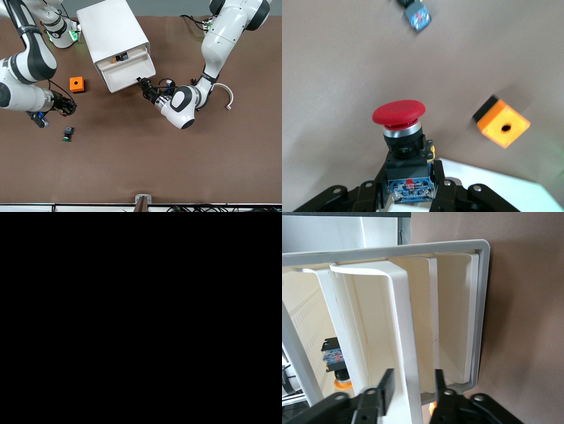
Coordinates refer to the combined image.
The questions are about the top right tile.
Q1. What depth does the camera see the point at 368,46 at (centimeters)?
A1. 32.1cm.

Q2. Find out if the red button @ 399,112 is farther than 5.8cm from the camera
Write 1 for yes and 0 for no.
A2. 1

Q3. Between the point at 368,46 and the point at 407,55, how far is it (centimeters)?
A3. About 7.6cm apart.

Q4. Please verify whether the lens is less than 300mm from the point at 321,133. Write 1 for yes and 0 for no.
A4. 0

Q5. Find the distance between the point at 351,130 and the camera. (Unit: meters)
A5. Roughly 0.399m.

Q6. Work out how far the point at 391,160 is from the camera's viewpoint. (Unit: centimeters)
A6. The depth is 13.1cm.

